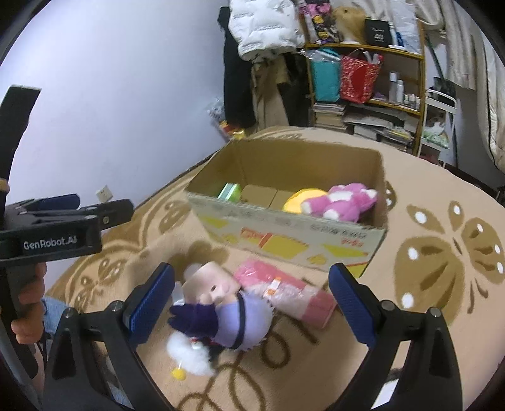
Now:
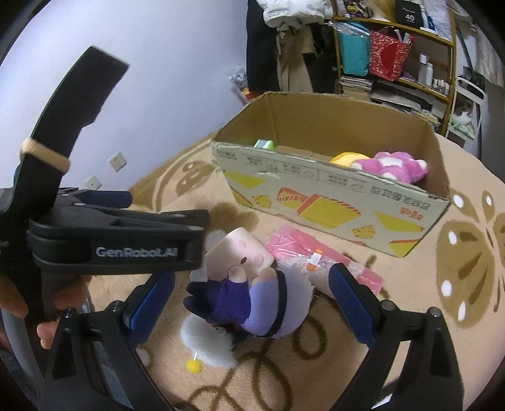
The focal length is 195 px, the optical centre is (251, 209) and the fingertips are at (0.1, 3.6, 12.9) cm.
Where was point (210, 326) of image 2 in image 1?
[190, 340]
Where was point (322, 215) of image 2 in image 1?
[279, 248]
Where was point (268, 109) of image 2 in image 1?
[234, 155]
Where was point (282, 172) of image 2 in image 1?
[241, 216]
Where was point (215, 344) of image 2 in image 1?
[195, 355]
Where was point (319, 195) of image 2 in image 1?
[273, 233]
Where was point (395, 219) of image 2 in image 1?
[340, 248]
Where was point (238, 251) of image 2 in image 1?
[209, 281]
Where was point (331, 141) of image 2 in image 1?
[293, 178]
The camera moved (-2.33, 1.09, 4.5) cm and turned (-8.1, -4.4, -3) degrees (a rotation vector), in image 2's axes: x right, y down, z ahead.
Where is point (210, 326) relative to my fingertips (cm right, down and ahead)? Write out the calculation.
Match in image 1: (190, 340)
Lens distortion: too large to triangulate
Depth ≈ 15.0 cm
Right of the camera ≈ -3.7 cm
Down from the camera ≈ 10.5 cm
From the fingertips = (right, down, depth) - fingertips = (-3.7, 10.5, 15.0) - (0.1, 3.6, 12.9) = (-3.8, 6.9, 2.1) cm
Between the fingers? no
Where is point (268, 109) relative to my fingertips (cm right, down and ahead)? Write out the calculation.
Match in image 1: (234, 155)
Lens distortion: too large to triangulate
Depth ≈ 27.5 cm
Right of the camera ≈ 2.5 cm
Down from the camera ≈ -15.5 cm
From the fingertips = (right, down, depth) - fingertips = (2.5, -15.5, 27.5) - (0.1, 3.6, 12.9) = (2.4, -19.1, 14.6) cm
Between the fingers? no
